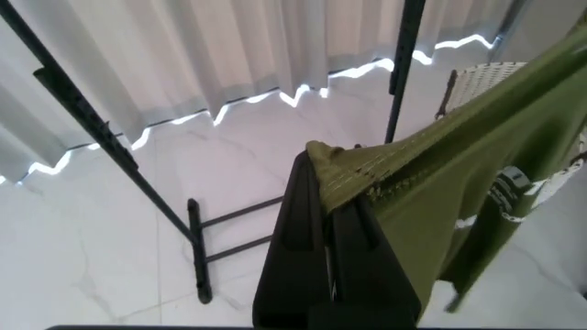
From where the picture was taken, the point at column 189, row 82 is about 1.4 metres away.
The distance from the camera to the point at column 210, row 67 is 1.4 metres.
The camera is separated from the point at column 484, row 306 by 0.9 metres.
